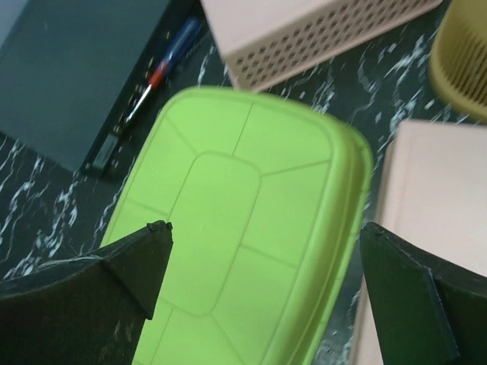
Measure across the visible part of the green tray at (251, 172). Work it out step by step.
Physical span ~ 26.2 cm
Opposite edges: (117, 204), (342, 277)
Span in the image = sqrt((342 - 117)**2 + (277 - 204)**2) = 237 px
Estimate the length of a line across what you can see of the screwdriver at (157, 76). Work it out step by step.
Physical span ~ 19.0 cm
Opposite edges: (125, 123), (197, 19)
Span in the image = sqrt((197 - 125)**2 + (123 - 19)**2) = 126 px
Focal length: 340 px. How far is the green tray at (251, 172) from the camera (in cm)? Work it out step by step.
Distance = focal length * physical span / span in the image = 340 * 26.2 / 237 = 37.6 cm
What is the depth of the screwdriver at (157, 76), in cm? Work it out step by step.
Distance = focal length * physical span / span in the image = 340 * 19.0 / 126 = 51.3 cm
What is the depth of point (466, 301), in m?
0.066
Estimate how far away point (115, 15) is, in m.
0.511
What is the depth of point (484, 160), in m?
0.284
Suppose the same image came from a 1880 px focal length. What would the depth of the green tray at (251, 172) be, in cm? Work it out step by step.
Distance = focal length * physical span / span in the image = 1880 * 26.2 / 237 = 207.8 cm
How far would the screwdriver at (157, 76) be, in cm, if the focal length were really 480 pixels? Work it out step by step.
Distance = focal length * physical span / span in the image = 480 * 19.0 / 126 = 72.4 cm
